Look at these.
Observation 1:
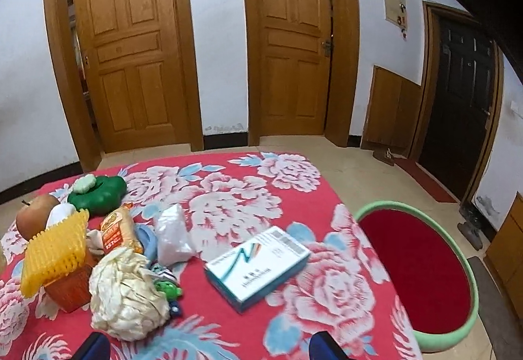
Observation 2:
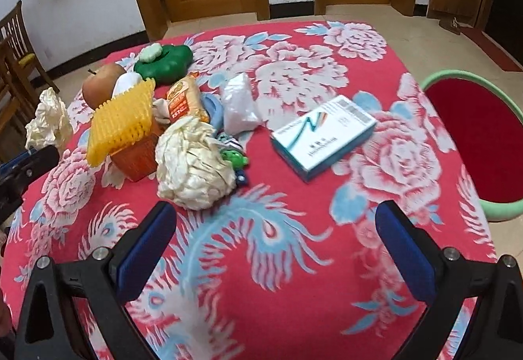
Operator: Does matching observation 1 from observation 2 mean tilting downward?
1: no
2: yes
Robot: 1
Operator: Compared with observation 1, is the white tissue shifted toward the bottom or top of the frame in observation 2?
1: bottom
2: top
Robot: 2
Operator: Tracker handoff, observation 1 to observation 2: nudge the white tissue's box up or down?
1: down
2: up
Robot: 2
